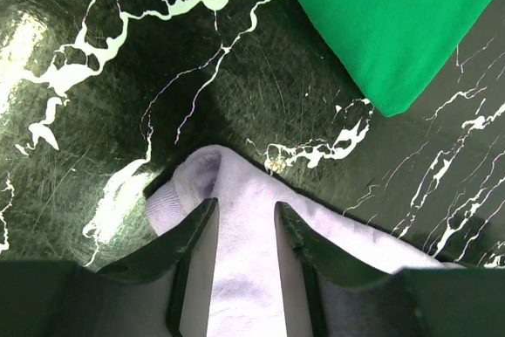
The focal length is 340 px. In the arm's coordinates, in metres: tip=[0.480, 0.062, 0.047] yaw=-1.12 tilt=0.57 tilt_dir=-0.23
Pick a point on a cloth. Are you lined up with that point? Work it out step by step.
Cloth: at (393, 13)
Spot straight below the gripper: (234, 193)
Error right in the image ≈ 0.066 m
Error up in the image ≈ 0.079 m
Image right, in the arm's axes = (cos(yaw), sin(yaw)) = (cos(-1.12), sin(-1.12)) = (0.436, -0.900)
Image up, in the arm's axes = (-sin(yaw), cos(yaw)) = (0.900, 0.436)
Move = error right * image right + error up * image up = 0.066 * (0.436, -0.900) + 0.079 * (0.900, 0.436) = (0.100, -0.025) m
New position = tip + move = (0.480, 0.062) + (0.100, -0.025) = (0.580, 0.037) m
Distance to move = sqrt(0.100^2 + (-0.025)^2) = 0.103 m
Lined up (within 0.02 m)? 0.103 >= 0.02, so no
